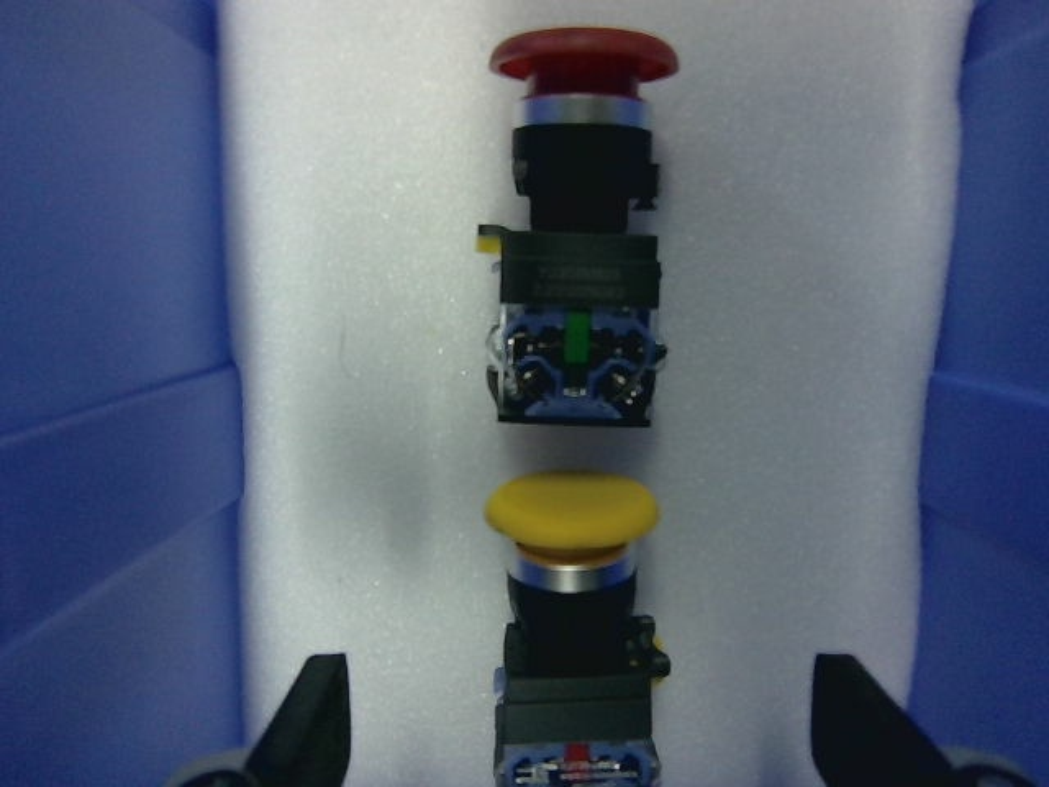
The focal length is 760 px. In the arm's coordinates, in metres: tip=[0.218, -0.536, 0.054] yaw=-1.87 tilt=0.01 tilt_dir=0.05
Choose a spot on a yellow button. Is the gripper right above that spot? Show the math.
Yellow button: at (572, 514)
Spot straight below the gripper: (585, 652)
Gap right in the image: about -0.002 m
Gap up in the image: about 0.031 m
Image right, in the arm's axes = (cos(yaw), sin(yaw)) = (cos(-1.87), sin(-1.87)) = (-0.295, -0.956)
Image up, in the arm's axes = (-sin(yaw), cos(yaw)) = (0.956, -0.295)
Move = gap right * image right + gap up * image up = -0.002 * (-0.295, -0.956) + 0.031 * (0.956, -0.295) = (0.030, -0.007) m
New position = tip + move = (0.218, -0.536) + (0.030, -0.007) = (0.248, -0.543) m
Length of the move = sqrt(0.030^2 + (-0.007)^2) = 0.031 m
Lined up (within 0.02 m)? 0.031 >= 0.02, so no
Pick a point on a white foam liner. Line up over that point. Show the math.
White foam liner: at (787, 412)
Spot straight below the gripper: (585, 652)
Gap right in the image: about 0.052 m
Gap up in the image: about 0.049 m
Image right, in the arm's axes = (cos(yaw), sin(yaw)) = (cos(-1.87), sin(-1.87)) = (-0.295, -0.956)
Image up, in the arm's axes = (-sin(yaw), cos(yaw)) = (0.956, -0.295)
Move = gap right * image right + gap up * image up = 0.052 * (-0.295, -0.956) + 0.049 * (0.956, -0.295) = (0.032, -0.064) m
New position = tip + move = (0.218, -0.536) + (0.032, -0.064) = (0.250, -0.600) m
Length of the move = sqrt(0.032^2 + (-0.064)^2) = 0.072 m
Lined up already (within 0.02 m)? 0.072 >= 0.02, so no
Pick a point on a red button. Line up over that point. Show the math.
Red button: at (582, 56)
Spot straight below the gripper: (585, 652)
Gap right in the image: about 0.000 m
Gap up in the image: about 0.122 m
Image right, in the arm's axes = (cos(yaw), sin(yaw)) = (cos(-1.87), sin(-1.87)) = (-0.295, -0.956)
Image up, in the arm's axes = (-sin(yaw), cos(yaw)) = (0.956, -0.295)
Move = gap right * image right + gap up * image up = 0.000 * (-0.295, -0.956) + 0.122 * (0.956, -0.295) = (0.117, -0.036) m
New position = tip + move = (0.218, -0.536) + (0.117, -0.036) = (0.335, -0.572) m
Length of the move = sqrt(0.117^2 + (-0.036)^2) = 0.122 m
Lined up already (within 0.02 m)? 0.122 >= 0.02, so no
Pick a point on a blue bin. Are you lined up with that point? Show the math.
Blue bin: at (99, 328)
Spot straight below the gripper: (585, 652)
Gap right in the image: about -0.086 m
Gap up in the image: about 0.073 m
Image right, in the arm's axes = (cos(yaw), sin(yaw)) = (cos(-1.87), sin(-1.87)) = (-0.295, -0.956)
Image up, in the arm's axes = (-sin(yaw), cos(yaw)) = (0.956, -0.295)
Move = gap right * image right + gap up * image up = -0.086 * (-0.295, -0.956) + 0.073 * (0.956, -0.295) = (0.095, 0.061) m
New position = tip + move = (0.218, -0.536) + (0.095, 0.061) = (0.313, -0.475) m
Length of the move = sqrt(0.095^2 + 0.061^2) = 0.113 m
Lined up (within 0.02 m)? 0.113 >= 0.02, so no
